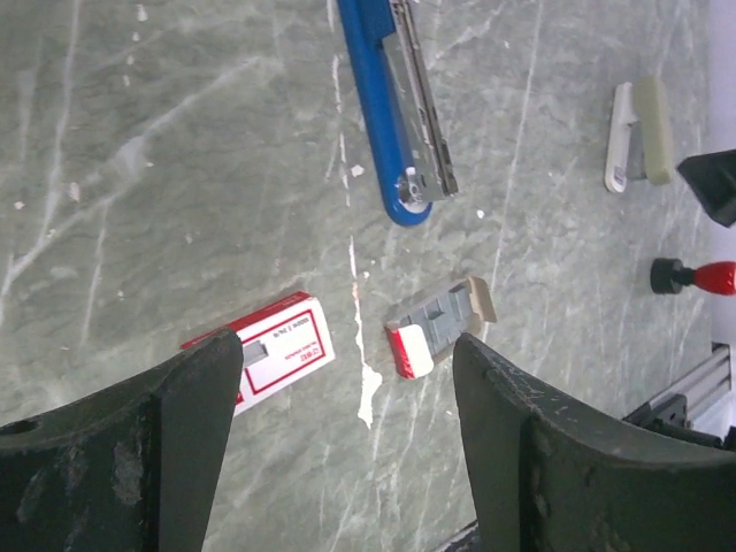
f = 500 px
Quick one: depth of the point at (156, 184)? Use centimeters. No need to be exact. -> 22 centimeters
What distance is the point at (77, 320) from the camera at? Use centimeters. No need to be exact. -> 20 centimeters
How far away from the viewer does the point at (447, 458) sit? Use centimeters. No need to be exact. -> 34 centimeters
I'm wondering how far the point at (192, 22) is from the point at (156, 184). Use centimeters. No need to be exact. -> 8 centimeters
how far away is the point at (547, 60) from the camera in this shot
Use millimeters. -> 407 millimeters
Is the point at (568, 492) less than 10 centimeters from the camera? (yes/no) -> yes
